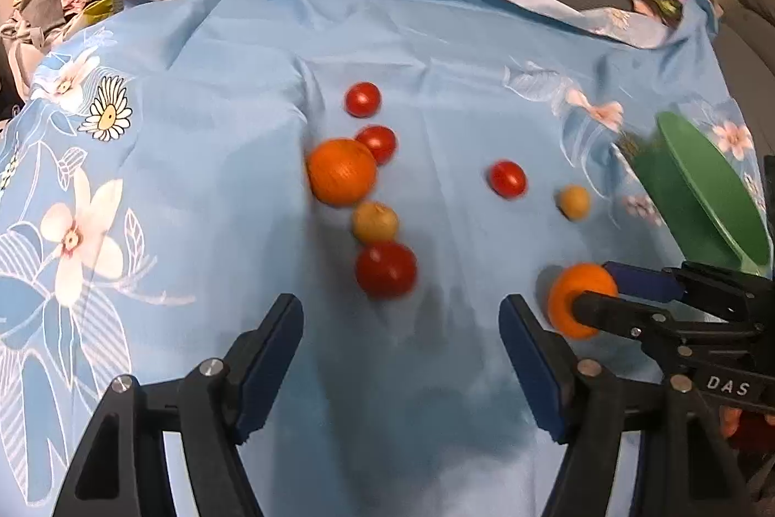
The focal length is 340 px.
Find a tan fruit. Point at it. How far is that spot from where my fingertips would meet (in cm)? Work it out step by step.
Where the fingertips would meet: pixel (405, 300), depth ~ 13.1 cm
Tan fruit: pixel (374, 221), depth ~ 17.8 cm
Forward = object depth - fingertip depth = 17.8 - 13.1 = 4.7 cm
Right of the fingertips ~ -1.7 cm
Down from the fingertips ~ -3.0 cm
Straight-line distance = sqrt(forward**2 + right**2 + down**2) = sqrt(4.7**2 + (-1.7)**2 + (-3.0)**2) = 5.8 cm
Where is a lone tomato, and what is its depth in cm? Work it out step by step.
Pixel: (507, 179)
Edges: (495, 162), (519, 197)
Apparent size = sqrt((519 - 495)**2 + (197 - 162)**2) = 42 px
True size ~ 3.0 cm
Depth = focal length * true size / apparent size = 340 * 3.0 / 42 = 24.3 cm
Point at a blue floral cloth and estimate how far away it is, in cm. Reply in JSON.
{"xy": [228, 183], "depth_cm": 18.2}
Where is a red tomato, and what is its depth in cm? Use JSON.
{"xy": [386, 268], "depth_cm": 16.1}
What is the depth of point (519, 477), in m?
0.126
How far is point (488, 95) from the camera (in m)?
0.297
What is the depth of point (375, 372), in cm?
14.9
